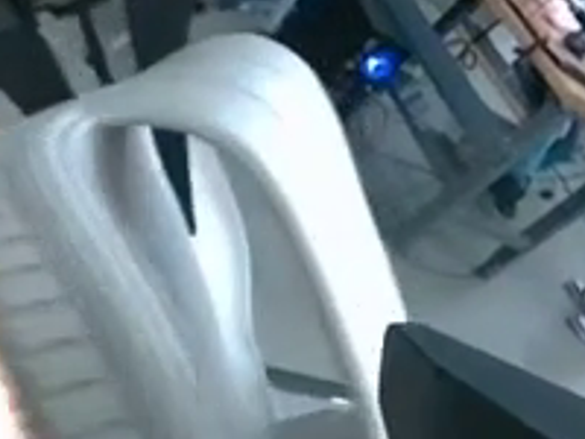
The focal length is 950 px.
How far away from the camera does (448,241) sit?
162.53 inches

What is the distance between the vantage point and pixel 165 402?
0.420ft

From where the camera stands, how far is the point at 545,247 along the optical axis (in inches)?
186.81

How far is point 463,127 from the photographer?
3.77 m

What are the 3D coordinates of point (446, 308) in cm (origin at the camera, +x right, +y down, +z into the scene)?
(53.8, 32.5, 370.4)

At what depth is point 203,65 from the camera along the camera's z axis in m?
0.18

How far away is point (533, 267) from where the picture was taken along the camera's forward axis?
4.62 meters

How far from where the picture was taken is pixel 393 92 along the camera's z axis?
13.349ft

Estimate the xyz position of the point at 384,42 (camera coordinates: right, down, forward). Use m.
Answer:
(0.336, -0.688, 3.831)

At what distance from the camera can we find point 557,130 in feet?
11.90

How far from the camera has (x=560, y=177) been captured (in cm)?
414.2
